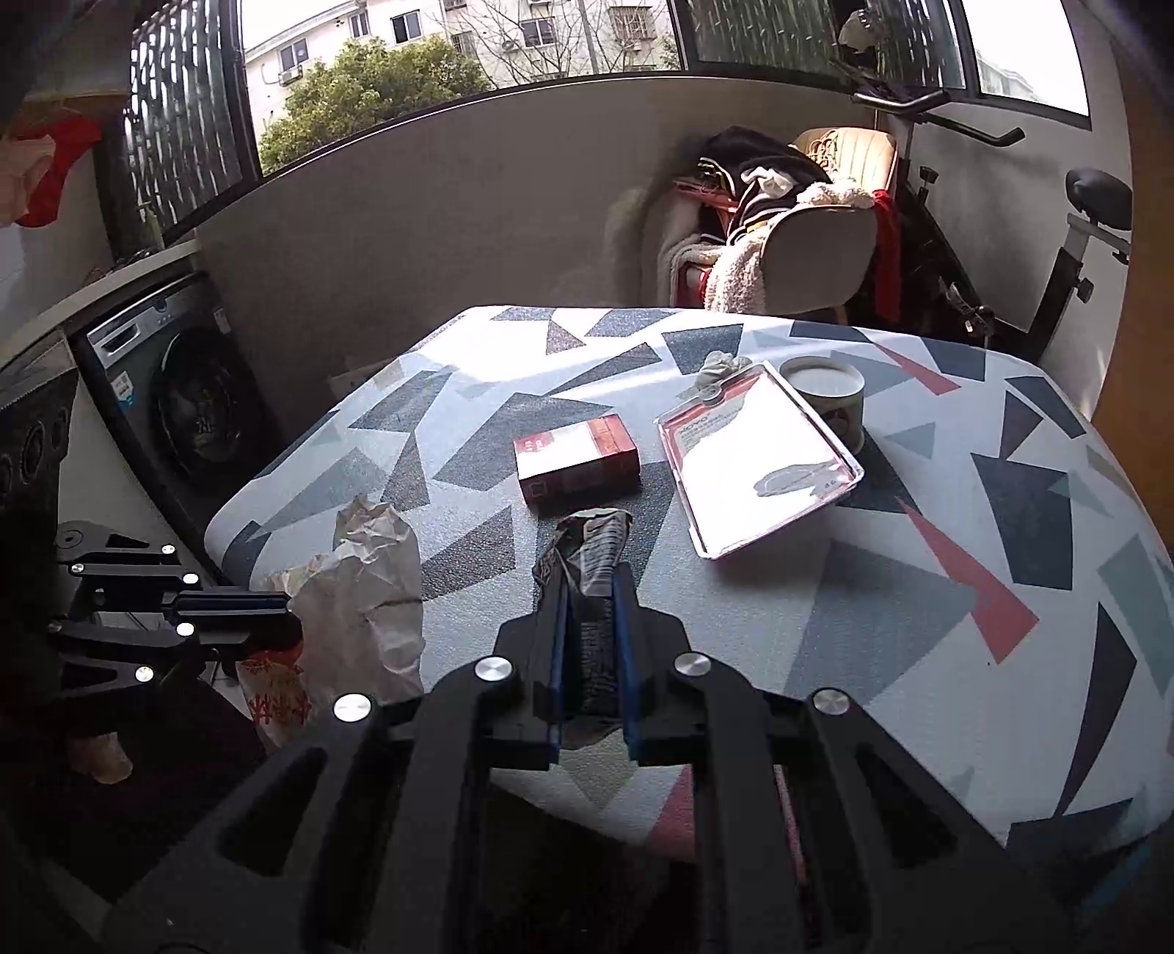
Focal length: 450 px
1. Should the photographer's focus distance for the pink-rimmed blister pack at (756,458) be set farther or nearer compared with that for the black foil snack wrapper at (591,557)?
farther
2. A graduated filter darkens the photo progressively toward its top edge. Which of the white tissue wad at (720,362) or the black foil snack wrapper at (591,557) gets darkened more?
the white tissue wad
